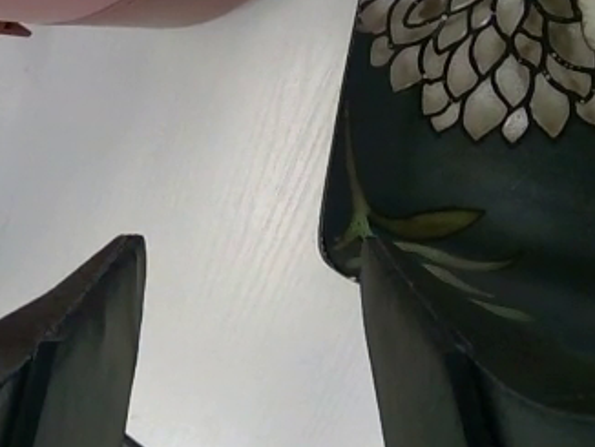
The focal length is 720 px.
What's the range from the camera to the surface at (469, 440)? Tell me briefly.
It's 3.1 inches away.
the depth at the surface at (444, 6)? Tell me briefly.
10.5 inches.
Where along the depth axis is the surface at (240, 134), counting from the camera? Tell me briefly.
The depth is 12.7 inches.
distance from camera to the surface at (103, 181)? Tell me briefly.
14.1 inches.
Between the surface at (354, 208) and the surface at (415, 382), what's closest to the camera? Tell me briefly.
The surface at (415, 382) is in front.
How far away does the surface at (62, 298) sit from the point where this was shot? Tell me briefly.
Depth: 4.3 inches.
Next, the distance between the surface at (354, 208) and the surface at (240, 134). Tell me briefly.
Around 2.7 inches.
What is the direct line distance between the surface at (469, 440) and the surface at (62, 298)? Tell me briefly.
I get 2.5 inches.
